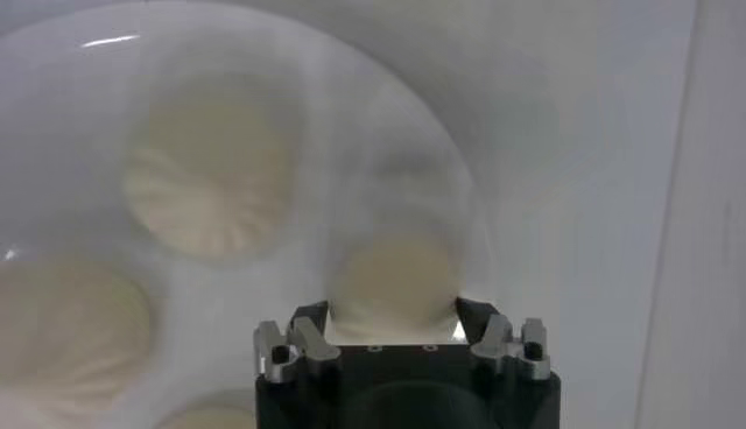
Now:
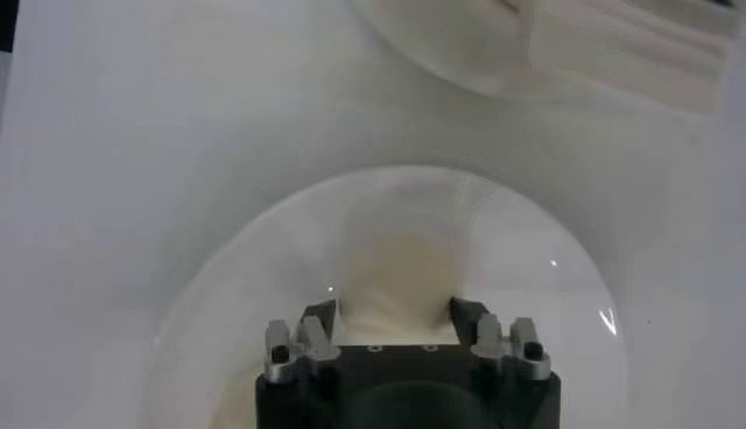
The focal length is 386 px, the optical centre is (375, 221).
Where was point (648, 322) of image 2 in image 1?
[520, 214]
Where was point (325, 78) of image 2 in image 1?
out of view
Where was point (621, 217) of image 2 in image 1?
[486, 94]
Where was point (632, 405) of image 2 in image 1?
[505, 304]
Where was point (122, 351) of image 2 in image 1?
out of view
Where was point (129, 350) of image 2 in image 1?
out of view
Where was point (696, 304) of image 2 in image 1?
[571, 195]
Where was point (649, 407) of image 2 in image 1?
[524, 305]
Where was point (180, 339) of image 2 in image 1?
out of view
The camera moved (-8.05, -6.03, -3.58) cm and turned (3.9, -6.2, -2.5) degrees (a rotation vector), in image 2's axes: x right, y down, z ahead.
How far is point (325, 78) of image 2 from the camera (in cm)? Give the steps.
Match in image 1: out of view, so can't triangulate
Estimated depth ~ 23.5 cm
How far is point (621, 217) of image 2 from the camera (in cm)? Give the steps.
Match in image 1: (486, 94)
Lens distortion: small
Without the rotation = (486, 94) rotated by (-3.9, 6.2, 2.5) degrees = (535, 124)
Shift in y = 124 - 217 = -93 px
Pixels from centre = 124 - 221 = -97 px
Depth = (focal length * move down - pixels from centre * move ahead) / shift = (386 * (-6.03) - (-97) * (-3.58)) / (-93) = (-2327.58 - 347.26) / (-93) = -2674.84 / (-93) = 28.8 cm
